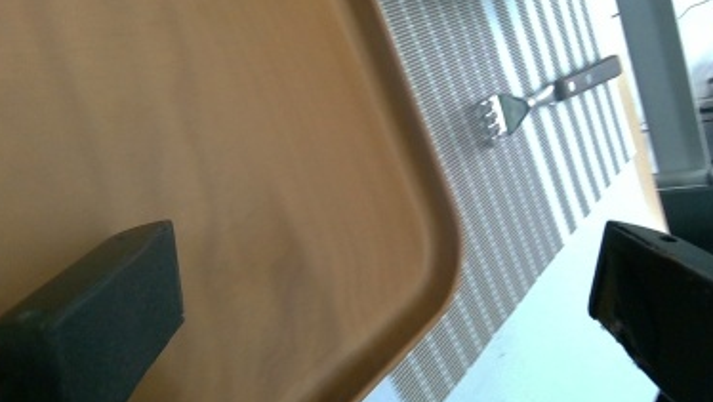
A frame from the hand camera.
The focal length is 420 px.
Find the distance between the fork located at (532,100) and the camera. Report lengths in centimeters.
About 24.5 centimetres.

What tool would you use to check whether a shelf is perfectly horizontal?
A spirit level

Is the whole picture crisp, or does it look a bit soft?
It looks a bit soft and blurry overall.

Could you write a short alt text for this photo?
A robot gripper's view of a brown tray beside a fork lying on a striped grey mat.

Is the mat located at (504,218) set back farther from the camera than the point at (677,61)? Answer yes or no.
No.

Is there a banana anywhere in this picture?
No, there is no banana in view.

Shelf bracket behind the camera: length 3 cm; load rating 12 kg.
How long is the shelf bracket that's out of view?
The shelf bracket is 3 cm long.

